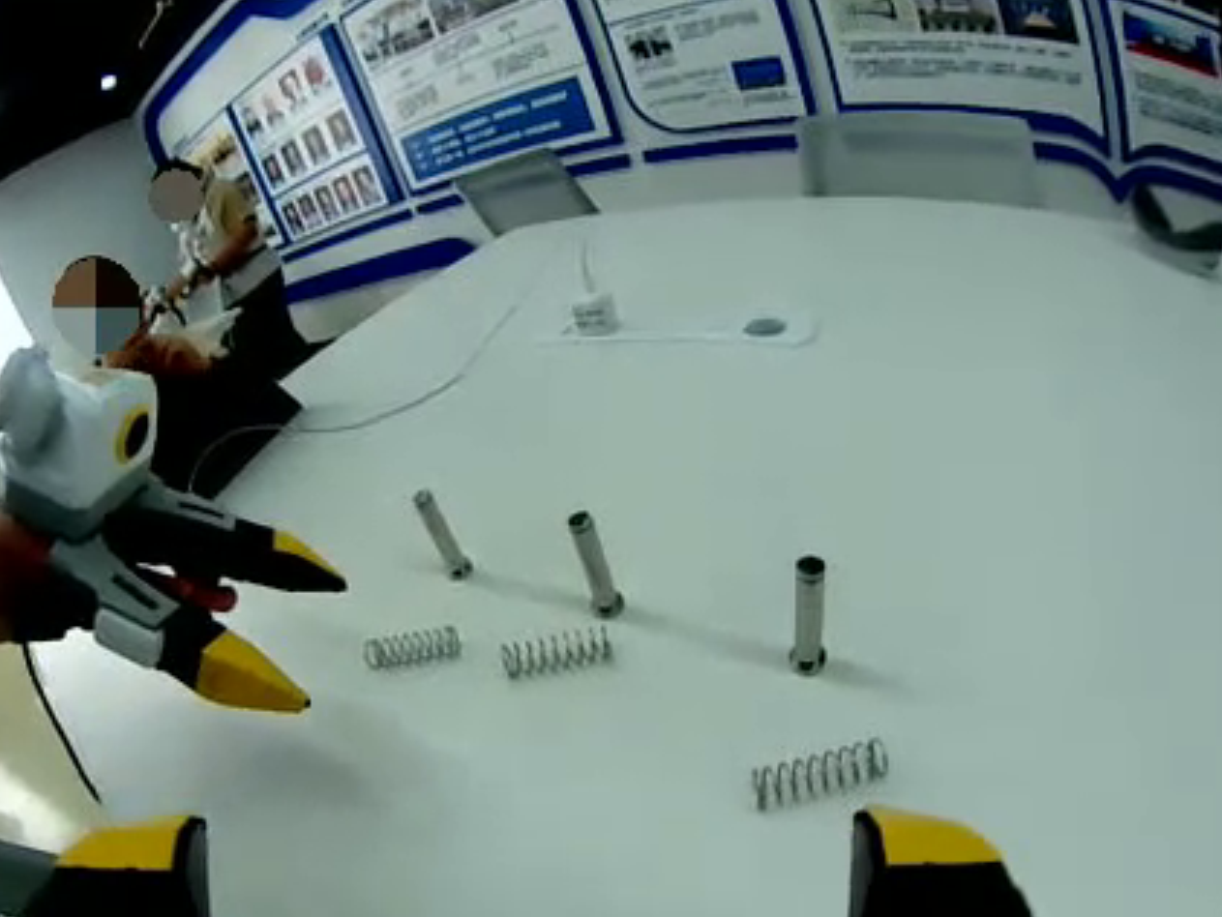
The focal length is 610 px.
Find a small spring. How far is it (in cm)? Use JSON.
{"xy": [561, 651], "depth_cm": 29.2}
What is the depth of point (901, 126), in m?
0.69
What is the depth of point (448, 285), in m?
0.97
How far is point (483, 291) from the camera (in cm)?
86.0
